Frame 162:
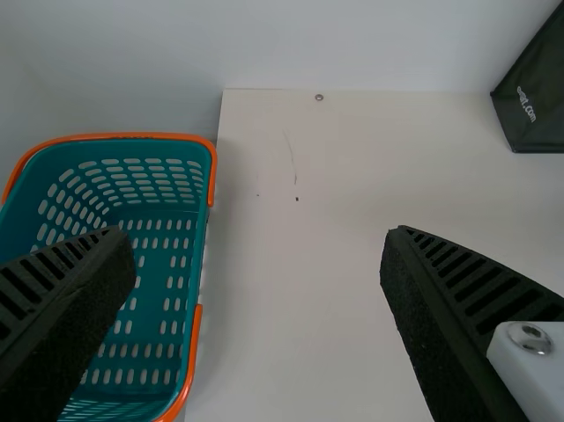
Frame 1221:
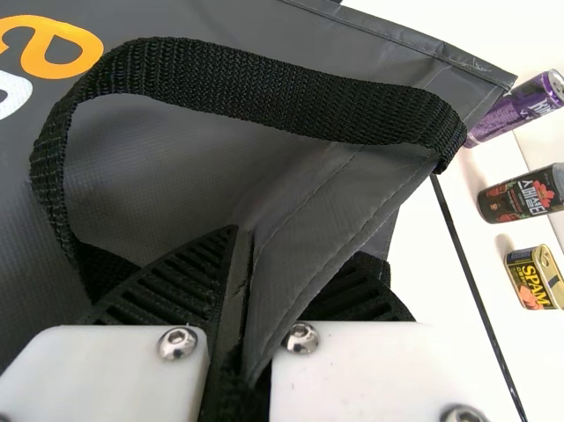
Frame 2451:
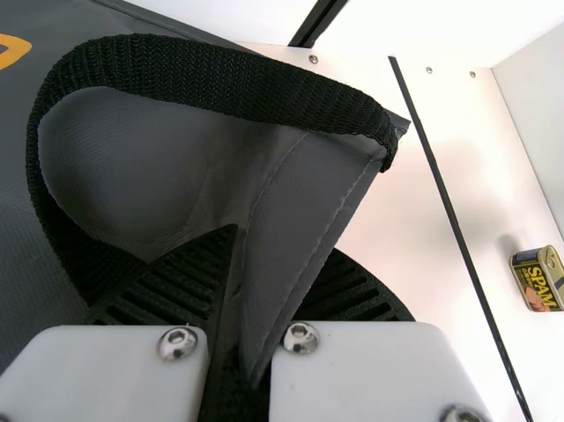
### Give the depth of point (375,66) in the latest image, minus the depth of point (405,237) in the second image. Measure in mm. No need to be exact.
70

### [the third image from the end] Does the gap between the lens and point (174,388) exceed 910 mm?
No

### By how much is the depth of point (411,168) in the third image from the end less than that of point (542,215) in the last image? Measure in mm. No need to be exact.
105

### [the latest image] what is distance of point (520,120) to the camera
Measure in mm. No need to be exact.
684

